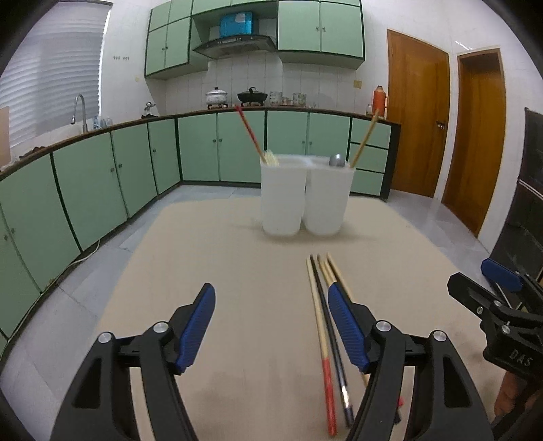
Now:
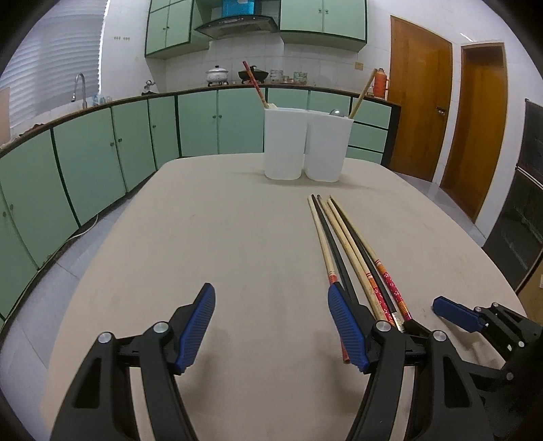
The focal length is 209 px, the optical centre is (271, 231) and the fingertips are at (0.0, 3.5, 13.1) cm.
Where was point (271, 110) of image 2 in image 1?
[269, 166]
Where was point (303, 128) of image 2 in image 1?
[302, 182]
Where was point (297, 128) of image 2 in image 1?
[296, 183]
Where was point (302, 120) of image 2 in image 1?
[301, 175]
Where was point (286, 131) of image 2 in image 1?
[284, 187]
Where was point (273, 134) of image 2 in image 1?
[271, 190]
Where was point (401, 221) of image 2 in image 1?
[400, 278]
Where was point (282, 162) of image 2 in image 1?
[281, 218]
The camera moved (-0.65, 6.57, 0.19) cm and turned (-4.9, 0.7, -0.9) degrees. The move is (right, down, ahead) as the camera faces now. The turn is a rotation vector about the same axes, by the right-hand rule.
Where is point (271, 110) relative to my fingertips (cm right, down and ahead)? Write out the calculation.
In image 1: (269, 166)
Lens distortion: too large to triangulate
Depth ≈ 28.2 cm
Right of the camera ≈ 0.0 cm
Down from the camera ≈ -18.6 cm
From the fingertips = (right, down, depth) − fingertips = (0.0, -18.6, 28.2) − (0.0, 3.5, 13.1) = (0.0, -22.1, 15.1) cm
Is that point where the fingertips would close? no
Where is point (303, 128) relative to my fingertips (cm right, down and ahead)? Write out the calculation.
In image 1: (302, 182)
Lens distortion: too large to triangulate
Depth ≈ 30.3 cm
Right of the camera ≈ 5.1 cm
Down from the camera ≈ -16.4 cm
From the fingertips = (right, down, depth) − fingertips = (5.1, -16.4, 30.3) − (0.0, 3.5, 13.1) = (5.1, -19.9, 17.2) cm
Is that point where the fingertips would close? no
